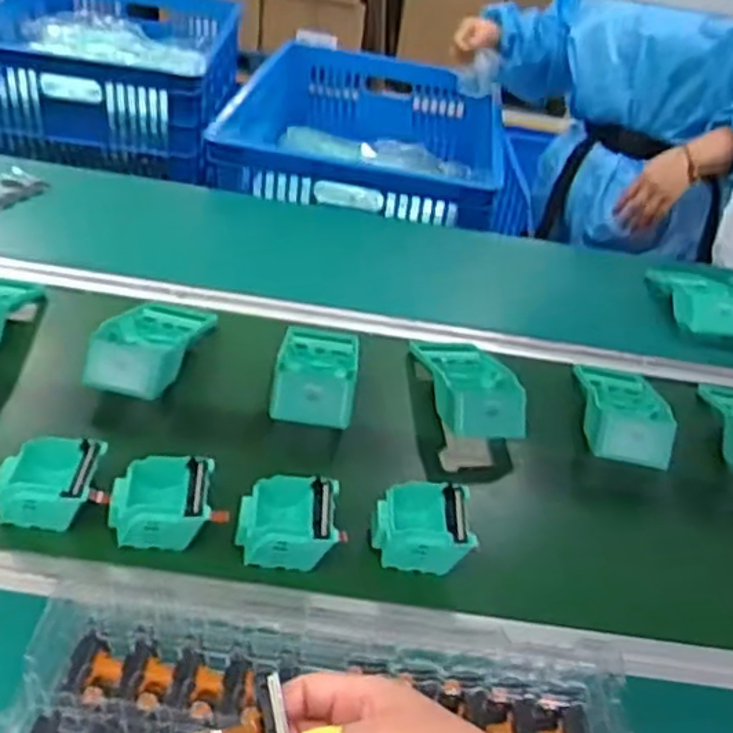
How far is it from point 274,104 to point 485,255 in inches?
29.73

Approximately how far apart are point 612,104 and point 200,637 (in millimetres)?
1379

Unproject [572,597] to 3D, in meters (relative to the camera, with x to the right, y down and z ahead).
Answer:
(0.240, 0.269, 0.906)

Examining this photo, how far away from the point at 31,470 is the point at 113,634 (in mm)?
201

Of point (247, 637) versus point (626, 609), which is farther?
point (626, 609)

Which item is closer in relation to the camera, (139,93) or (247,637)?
(247,637)

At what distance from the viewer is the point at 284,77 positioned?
1.920 metres

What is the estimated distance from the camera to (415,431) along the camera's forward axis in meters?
0.837

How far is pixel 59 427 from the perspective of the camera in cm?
76.7

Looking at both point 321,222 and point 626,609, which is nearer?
point 626,609

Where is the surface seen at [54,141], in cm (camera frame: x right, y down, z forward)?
(-65.5, -46.6, 172.6)

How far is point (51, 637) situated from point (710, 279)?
3.661ft

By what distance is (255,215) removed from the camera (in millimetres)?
1422

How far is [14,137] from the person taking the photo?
1.704 metres

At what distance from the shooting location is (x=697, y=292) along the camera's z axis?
46.62 inches

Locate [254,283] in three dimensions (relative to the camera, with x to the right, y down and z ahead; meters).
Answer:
(-0.202, -0.146, 1.454)

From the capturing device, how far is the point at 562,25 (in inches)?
71.38

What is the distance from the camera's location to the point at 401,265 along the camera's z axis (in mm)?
1435

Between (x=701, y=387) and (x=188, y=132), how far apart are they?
1172 millimetres

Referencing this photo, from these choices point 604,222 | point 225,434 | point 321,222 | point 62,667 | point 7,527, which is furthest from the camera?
point 604,222

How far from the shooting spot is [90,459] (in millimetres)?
668

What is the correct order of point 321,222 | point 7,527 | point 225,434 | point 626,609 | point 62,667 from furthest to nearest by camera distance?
point 321,222 → point 626,609 → point 225,434 → point 7,527 → point 62,667

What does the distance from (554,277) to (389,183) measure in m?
0.327
